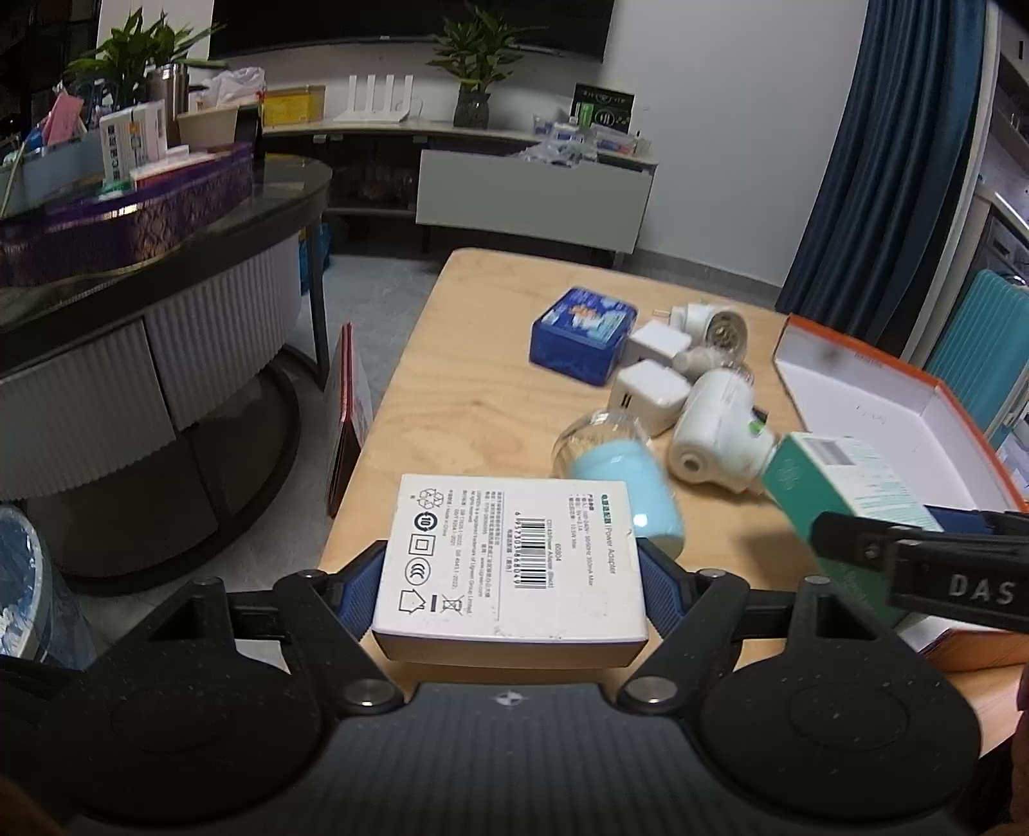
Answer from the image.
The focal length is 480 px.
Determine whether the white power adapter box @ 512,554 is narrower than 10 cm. yes
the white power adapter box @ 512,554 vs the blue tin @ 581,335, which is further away blue tin
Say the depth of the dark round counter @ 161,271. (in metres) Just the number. 0.282
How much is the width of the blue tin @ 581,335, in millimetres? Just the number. 60
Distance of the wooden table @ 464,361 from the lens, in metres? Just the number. 0.325
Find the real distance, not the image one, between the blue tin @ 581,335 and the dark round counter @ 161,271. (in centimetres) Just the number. 32.4
